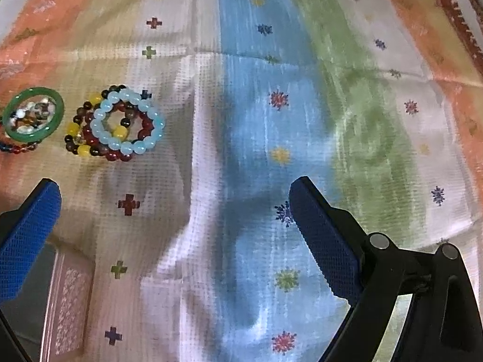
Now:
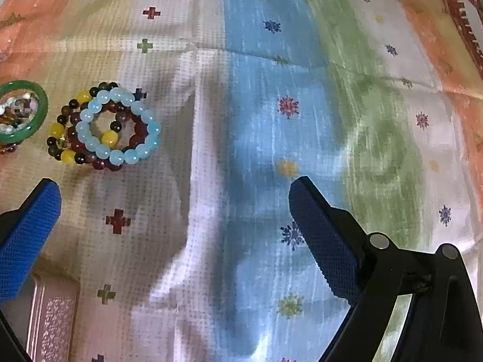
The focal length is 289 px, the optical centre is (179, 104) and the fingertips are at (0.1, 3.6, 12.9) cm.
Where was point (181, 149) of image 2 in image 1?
[183, 140]
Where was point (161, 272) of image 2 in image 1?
[167, 246]
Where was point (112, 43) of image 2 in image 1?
[120, 52]
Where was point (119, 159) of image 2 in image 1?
[129, 150]
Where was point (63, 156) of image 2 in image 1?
[79, 151]
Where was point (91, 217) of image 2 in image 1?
[105, 202]
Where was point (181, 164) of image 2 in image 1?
[183, 153]
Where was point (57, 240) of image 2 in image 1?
[75, 224]
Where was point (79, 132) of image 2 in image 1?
[93, 129]
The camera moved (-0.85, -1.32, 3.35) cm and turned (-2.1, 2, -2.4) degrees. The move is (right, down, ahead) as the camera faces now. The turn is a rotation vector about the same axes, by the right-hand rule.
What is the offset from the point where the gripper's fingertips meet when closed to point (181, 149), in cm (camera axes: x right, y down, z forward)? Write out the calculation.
Same point in image 1: (183, 140)
Lens distortion: small
With the camera's turn undone = (183, 140) rotated by (2.1, -2, 2.4) degrees = (172, 129)
Disparity in y = 129 − 149 = -20 px
Pixels from centre = 129 − 104 = 25 px
Depth = (focal length × move down − pixels from centre × move ahead) / disparity = (289 × (-1.32) − 25 × 3.35) / (-20) = (-381.48 − 83.75) / (-20) = -465.23 / (-20) = 23.3 cm
Right of the camera = (x − centre x) × depth / focal length = (181 − 179) × 23.3 / 289 = 0.2 cm
Down from the camera = (y − centre y) × depth / focal length = (149 − 104) × 23.3 / 289 = 3.6 cm
From the fingertips = (right, down, depth) − fingertips = (0.2, 3.6, 23.3) − (0.1, 3.6, 12.9) = (0.1, 0.0, 10.4) cm
Would the fingertips close on that exact spot? no
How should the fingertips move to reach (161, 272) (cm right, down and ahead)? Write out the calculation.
Same point in image 1: (167, 246)
Lens distortion: too large to triangulate
Estimated depth ≈ 17.3 cm
Right of the camera ≈ -1.2 cm
Down from the camera ≈ 11.5 cm
From the fingertips = (right, down, depth) − fingertips = (-1.2, 11.5, 17.3) − (0.1, 3.6, 12.9) = (-1.3, 7.9, 4.4) cm
Would the fingertips close on that exact spot? no
